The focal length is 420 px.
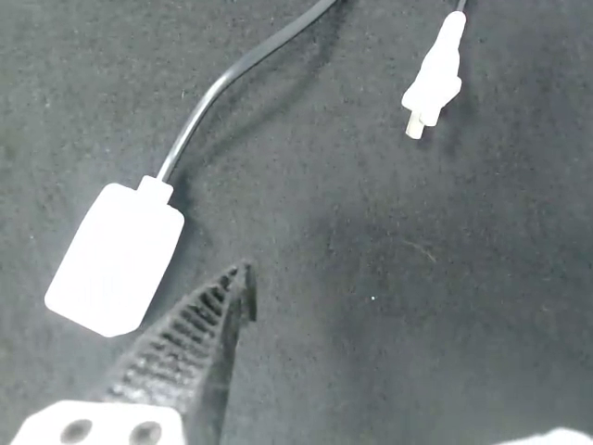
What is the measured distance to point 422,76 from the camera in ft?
0.546

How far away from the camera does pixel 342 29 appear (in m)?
0.175

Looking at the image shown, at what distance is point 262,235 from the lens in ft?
0.542

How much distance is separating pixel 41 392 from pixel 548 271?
19.8cm

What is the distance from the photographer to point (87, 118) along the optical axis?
174 millimetres

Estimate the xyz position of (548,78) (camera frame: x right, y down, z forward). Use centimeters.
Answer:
(10.4, -5.6, 17.0)

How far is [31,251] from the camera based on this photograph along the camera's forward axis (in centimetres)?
16.7

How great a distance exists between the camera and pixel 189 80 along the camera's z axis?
6.86 inches

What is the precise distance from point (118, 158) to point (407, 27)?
130 millimetres

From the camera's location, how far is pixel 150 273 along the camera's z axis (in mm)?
149

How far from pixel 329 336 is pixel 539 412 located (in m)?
0.081

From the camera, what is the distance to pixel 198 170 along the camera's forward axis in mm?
169

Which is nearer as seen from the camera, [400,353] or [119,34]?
[400,353]

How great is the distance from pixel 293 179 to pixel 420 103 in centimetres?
5.7

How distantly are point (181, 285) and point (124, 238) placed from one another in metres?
0.029

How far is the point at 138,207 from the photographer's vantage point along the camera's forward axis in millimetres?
152

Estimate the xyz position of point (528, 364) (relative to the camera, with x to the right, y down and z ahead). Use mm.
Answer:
(88, 55, 156)

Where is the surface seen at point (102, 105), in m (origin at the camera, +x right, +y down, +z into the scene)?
(-0.078, -0.046, 0.174)

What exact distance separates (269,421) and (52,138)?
14.1 centimetres
